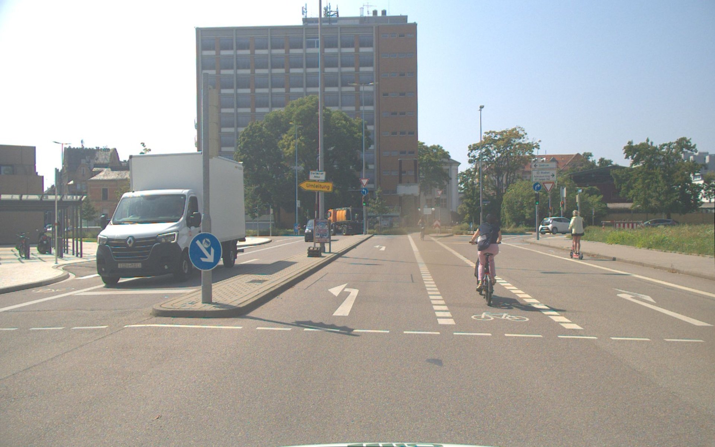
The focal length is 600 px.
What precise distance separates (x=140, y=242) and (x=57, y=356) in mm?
7588

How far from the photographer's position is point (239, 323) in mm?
8883

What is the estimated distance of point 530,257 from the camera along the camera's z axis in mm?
24468

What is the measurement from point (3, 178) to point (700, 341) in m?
44.4

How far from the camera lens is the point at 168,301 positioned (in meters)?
11.1

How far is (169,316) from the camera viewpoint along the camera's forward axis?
30.3 ft

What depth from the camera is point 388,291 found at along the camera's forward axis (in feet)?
41.6

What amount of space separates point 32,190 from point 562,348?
4327 centimetres

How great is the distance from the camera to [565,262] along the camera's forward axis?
2208cm

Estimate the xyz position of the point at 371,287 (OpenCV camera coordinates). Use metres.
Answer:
(0.18, 1.44, 13.41)

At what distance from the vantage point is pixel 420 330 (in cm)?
827

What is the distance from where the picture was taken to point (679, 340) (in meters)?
7.88

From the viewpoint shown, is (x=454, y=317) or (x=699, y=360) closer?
(x=699, y=360)

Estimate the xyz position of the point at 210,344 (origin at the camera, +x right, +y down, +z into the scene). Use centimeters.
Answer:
(-188, 145, 737)

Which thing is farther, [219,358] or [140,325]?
[140,325]

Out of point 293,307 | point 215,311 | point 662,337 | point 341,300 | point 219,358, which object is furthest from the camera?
point 341,300

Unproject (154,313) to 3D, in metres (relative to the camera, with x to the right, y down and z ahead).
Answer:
(-3.31, 1.41, 9.51)

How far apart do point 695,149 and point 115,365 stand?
281 ft

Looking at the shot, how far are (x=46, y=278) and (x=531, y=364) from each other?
13.4 metres

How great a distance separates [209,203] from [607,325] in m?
11.2

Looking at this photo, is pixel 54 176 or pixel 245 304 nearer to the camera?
pixel 245 304

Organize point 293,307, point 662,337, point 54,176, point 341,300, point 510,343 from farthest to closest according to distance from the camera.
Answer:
point 54,176 → point 341,300 → point 293,307 → point 662,337 → point 510,343

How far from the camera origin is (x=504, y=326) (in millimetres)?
8698
